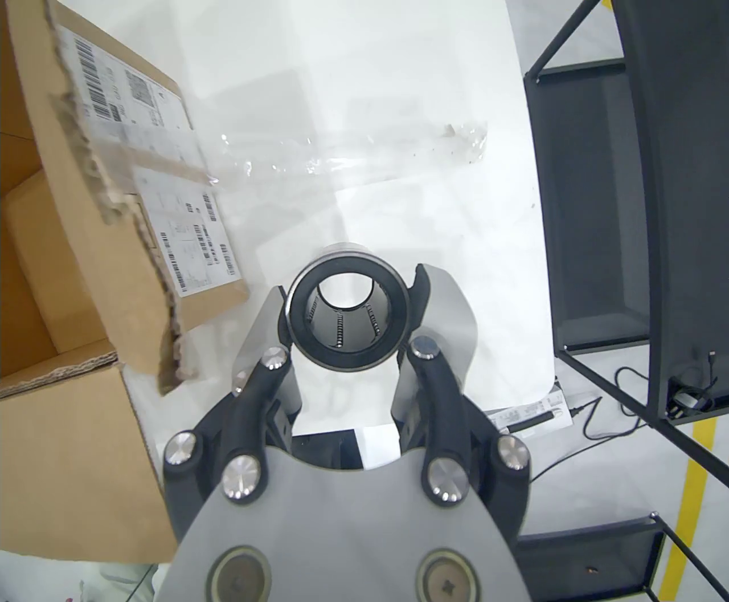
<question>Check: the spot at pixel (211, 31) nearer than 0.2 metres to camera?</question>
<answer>no</answer>
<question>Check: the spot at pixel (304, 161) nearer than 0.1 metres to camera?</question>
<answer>no</answer>
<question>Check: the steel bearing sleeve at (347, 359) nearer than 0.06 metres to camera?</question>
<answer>no</answer>
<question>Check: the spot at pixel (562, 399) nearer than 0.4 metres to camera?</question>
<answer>no</answer>
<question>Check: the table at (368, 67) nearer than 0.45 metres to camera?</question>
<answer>yes</answer>
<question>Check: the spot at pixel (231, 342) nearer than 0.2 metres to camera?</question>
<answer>no</answer>
